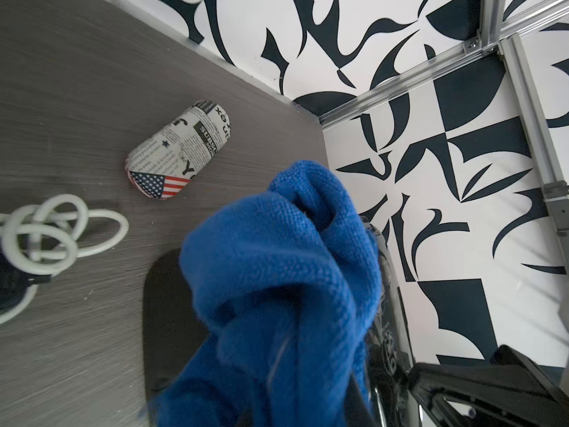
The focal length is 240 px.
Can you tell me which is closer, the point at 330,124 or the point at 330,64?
the point at 330,64

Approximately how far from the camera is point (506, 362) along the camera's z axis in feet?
0.500

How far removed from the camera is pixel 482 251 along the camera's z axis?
0.512 metres

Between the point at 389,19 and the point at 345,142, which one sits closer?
the point at 389,19

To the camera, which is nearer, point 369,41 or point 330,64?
point 369,41

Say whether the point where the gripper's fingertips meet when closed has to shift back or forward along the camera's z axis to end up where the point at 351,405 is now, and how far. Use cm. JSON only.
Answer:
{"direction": "back", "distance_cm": 3.4}

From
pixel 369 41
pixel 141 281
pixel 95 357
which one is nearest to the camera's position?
pixel 95 357

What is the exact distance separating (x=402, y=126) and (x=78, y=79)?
0.644 m

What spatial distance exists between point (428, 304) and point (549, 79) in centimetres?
52.2

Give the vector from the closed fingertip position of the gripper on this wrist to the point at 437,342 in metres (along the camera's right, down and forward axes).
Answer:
(0.369, 0.248, 0.473)

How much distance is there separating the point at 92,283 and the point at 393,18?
1.935ft

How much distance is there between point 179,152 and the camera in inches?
11.42

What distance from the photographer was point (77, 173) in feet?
0.805

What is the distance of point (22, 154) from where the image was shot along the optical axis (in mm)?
220

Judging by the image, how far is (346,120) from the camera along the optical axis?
0.709 m

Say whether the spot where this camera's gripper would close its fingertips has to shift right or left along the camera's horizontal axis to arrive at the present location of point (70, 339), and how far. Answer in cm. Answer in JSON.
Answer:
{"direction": "left", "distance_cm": 19.0}

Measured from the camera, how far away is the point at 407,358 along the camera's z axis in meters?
0.162

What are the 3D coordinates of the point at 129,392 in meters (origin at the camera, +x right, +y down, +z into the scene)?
(-0.148, 0.160, 0.245)

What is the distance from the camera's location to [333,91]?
61.9 centimetres

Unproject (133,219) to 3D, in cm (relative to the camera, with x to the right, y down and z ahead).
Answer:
(-16.5, 0.5, 27.5)

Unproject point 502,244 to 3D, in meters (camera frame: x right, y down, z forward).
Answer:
(0.475, 0.064, 0.490)

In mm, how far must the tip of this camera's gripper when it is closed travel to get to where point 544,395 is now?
148

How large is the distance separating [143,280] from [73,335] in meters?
0.065

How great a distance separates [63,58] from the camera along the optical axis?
253 millimetres

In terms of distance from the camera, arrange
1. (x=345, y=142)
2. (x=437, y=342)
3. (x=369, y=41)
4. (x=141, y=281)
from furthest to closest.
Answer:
(x=345, y=142) → (x=437, y=342) → (x=369, y=41) → (x=141, y=281)

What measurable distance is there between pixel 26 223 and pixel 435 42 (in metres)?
0.710

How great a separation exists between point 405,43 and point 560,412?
0.592 metres
